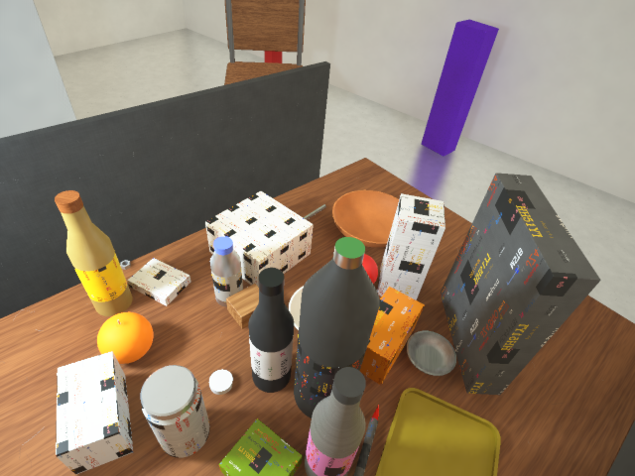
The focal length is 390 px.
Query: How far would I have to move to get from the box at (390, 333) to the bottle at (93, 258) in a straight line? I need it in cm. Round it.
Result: The segment joining the box at (390, 333) and the bottle at (93, 258) has a length of 46 cm.
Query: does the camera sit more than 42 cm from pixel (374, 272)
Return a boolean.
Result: True
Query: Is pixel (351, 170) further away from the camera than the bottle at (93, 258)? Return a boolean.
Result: True
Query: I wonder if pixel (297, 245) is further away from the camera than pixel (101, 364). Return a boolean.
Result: True
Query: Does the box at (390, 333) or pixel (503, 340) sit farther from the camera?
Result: Of the box at (390, 333) and pixel (503, 340), the more remote from the camera is the box at (390, 333).
